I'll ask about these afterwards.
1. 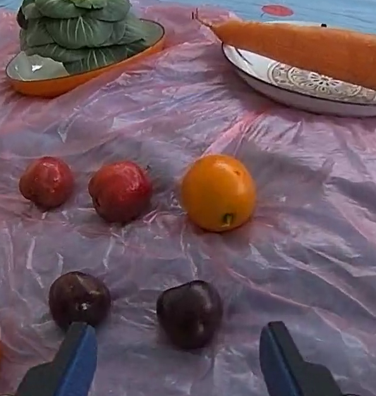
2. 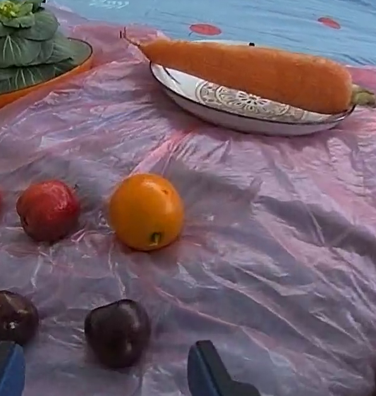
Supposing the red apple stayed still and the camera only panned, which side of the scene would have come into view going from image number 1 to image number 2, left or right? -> right
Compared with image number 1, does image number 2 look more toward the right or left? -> right
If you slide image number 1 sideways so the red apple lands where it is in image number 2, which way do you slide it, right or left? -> left
